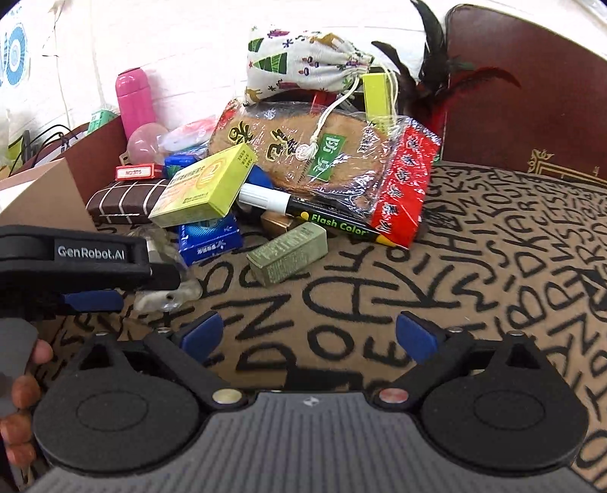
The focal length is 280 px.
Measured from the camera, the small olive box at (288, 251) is 20.4 cm away.
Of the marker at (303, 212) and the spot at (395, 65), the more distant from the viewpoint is the spot at (395, 65).
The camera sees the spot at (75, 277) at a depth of 8.8 cm.
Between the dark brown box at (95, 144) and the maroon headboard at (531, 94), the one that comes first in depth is the maroon headboard.
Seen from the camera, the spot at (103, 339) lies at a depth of 6.9 cm.
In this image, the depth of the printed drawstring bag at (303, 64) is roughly 23.2 cm.
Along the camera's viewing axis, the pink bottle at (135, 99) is 37.0 cm out.
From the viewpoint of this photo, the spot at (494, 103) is 30.8 cm away.
